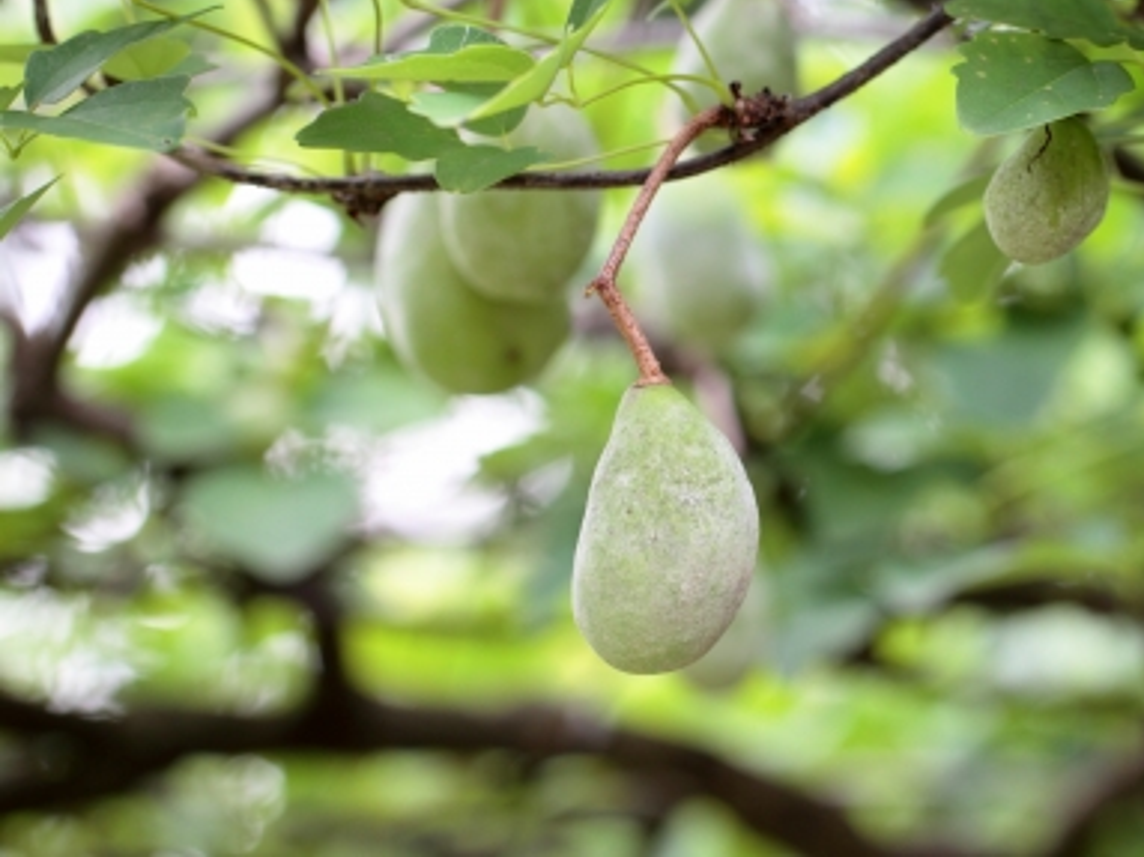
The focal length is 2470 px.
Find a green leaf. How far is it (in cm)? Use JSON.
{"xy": [446, 67], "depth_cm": 53.2}
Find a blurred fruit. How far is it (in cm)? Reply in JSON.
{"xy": [455, 309], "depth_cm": 82.4}
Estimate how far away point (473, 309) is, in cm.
82.4
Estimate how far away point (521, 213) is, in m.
0.75
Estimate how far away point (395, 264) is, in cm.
82.8
